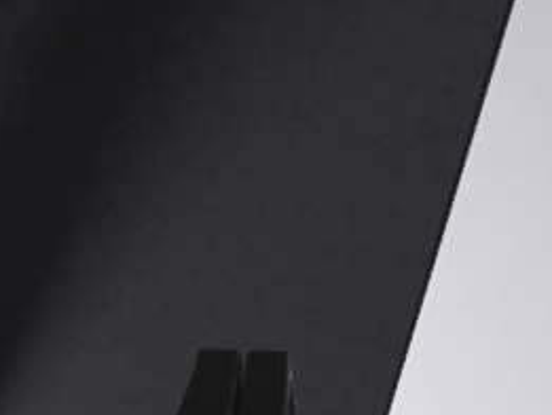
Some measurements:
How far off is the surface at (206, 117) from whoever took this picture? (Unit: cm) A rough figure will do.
30
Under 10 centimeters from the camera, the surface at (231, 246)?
no
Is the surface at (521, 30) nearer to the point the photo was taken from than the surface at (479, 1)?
no
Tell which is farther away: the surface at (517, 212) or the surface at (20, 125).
surface at (517, 212)
